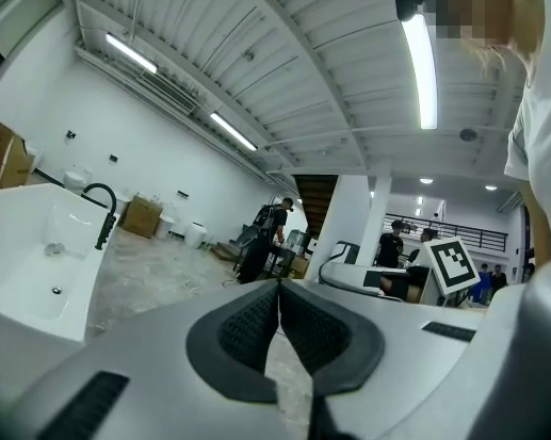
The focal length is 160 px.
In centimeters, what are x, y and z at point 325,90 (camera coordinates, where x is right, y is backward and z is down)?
(58.2, -145.1, -148.1)

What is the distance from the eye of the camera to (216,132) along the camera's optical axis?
12.472ft

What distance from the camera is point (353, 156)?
276.7 cm

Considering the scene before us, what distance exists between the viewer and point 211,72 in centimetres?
185.3

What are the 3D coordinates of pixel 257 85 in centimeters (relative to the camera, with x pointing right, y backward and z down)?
(-28.2, -192.9, -201.1)

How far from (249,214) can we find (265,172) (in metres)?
1.513

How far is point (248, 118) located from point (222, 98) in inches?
24.50

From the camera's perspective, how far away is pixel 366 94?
1450mm

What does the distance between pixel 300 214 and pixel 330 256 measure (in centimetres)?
314.8

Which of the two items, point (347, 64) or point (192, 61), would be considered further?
point (192, 61)

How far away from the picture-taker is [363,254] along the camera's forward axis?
2255mm

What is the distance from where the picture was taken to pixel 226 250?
419.2cm

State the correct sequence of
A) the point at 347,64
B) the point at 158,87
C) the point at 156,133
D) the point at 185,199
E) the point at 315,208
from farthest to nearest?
1. the point at 315,208
2. the point at 185,199
3. the point at 156,133
4. the point at 158,87
5. the point at 347,64

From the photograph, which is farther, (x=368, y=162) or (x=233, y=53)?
(x=368, y=162)

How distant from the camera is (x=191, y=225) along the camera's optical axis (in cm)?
367.0

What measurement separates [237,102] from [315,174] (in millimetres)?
2244

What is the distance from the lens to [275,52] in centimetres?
131.3

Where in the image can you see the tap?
(106, 229)
